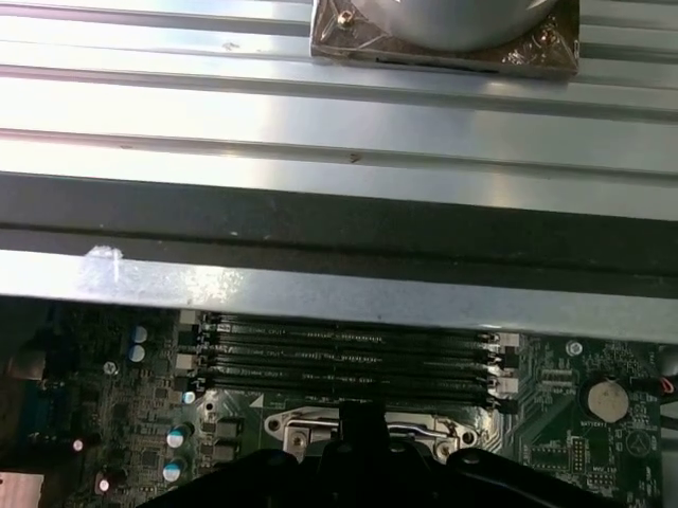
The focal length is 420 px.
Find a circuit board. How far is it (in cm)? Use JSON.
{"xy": [132, 392], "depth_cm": 20.3}
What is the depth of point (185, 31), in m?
0.25
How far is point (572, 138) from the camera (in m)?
0.25
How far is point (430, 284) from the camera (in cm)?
6.3
